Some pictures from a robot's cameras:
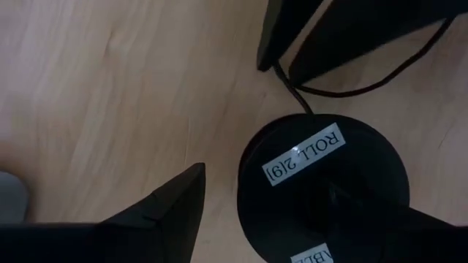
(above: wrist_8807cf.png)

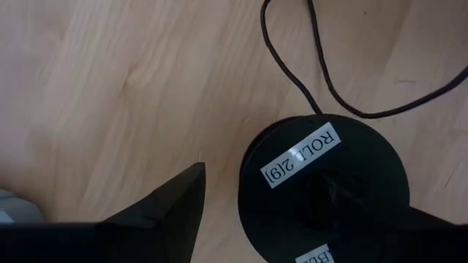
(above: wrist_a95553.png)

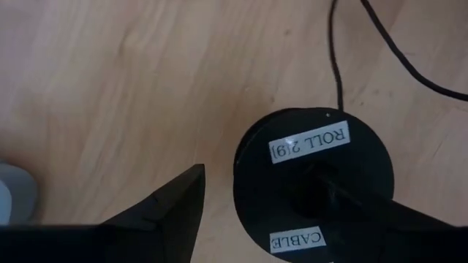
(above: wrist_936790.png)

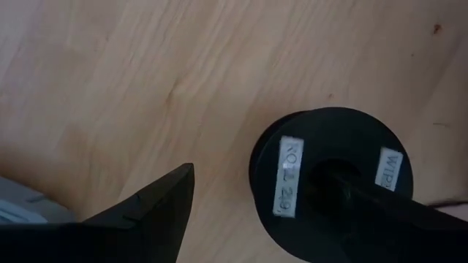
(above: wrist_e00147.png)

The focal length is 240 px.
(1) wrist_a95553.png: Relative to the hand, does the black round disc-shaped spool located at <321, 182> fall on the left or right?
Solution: right
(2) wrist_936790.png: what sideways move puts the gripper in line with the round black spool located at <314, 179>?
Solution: right by 2.2 centimetres
